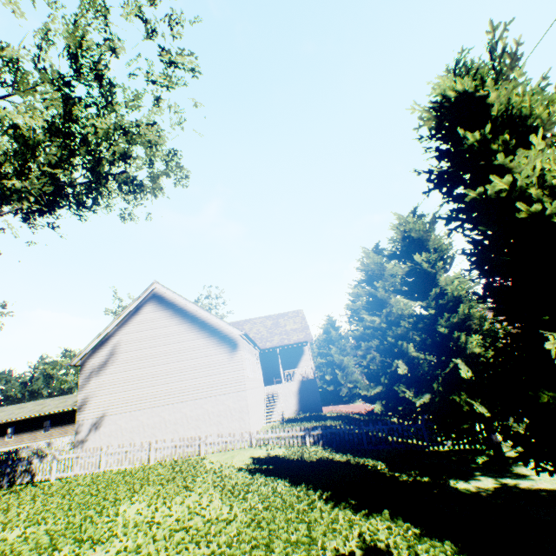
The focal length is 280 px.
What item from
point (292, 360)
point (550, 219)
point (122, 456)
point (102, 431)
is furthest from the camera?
point (292, 360)

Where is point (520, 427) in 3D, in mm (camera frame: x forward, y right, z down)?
(8984, 7847, 4843)

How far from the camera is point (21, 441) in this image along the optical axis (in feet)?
122

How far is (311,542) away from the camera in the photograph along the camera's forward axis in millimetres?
5820

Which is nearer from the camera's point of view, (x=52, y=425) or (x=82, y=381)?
(x=82, y=381)

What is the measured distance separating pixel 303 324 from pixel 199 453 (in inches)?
700

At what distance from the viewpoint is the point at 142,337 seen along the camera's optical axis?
17984 millimetres

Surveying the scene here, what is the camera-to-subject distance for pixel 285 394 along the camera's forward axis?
25594mm

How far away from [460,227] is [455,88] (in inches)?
158

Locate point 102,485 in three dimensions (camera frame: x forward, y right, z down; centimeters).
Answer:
(1112, -704, 829)

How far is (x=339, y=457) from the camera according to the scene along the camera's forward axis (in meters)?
11.6

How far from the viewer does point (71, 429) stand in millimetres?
37500

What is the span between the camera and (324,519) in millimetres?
6648

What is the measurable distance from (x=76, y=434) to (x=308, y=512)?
15.9 meters

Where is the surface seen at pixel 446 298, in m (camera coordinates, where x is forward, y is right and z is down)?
(10.58, 6.40, 0.78)

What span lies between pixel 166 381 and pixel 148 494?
844 cm

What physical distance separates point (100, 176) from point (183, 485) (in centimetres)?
1545

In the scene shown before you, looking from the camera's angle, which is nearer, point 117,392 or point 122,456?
point 122,456

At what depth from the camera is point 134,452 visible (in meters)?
14.3

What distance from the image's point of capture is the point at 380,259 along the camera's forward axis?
1748 centimetres

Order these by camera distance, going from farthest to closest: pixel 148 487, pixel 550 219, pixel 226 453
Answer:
pixel 226 453 > pixel 148 487 > pixel 550 219

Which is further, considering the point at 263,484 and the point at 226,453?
the point at 226,453

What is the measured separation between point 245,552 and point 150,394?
13.4 metres
